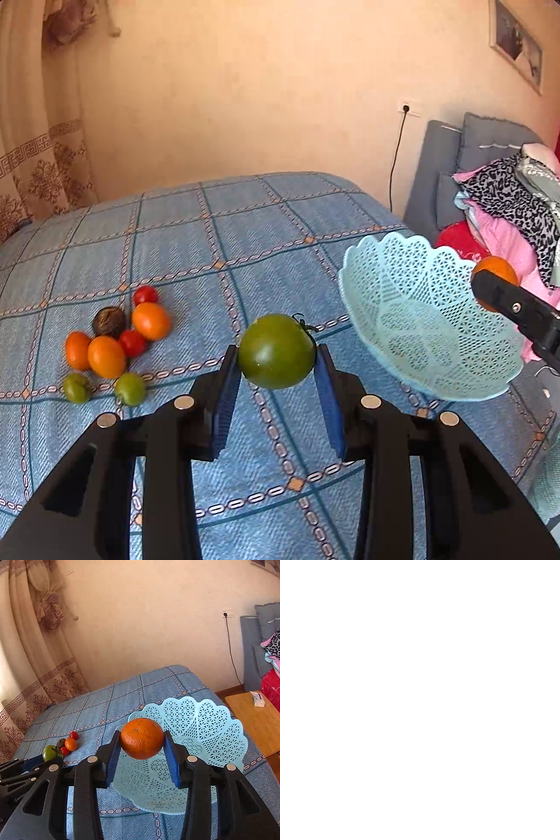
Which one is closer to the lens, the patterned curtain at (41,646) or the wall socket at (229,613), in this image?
the patterned curtain

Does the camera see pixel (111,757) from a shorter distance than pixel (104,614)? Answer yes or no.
yes

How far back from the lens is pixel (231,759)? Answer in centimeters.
14.1 centimeters

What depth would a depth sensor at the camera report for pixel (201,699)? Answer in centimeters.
31.7 centimeters

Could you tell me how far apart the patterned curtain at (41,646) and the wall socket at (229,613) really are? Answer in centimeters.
162.3 centimeters

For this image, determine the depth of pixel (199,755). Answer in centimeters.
19.6 centimeters

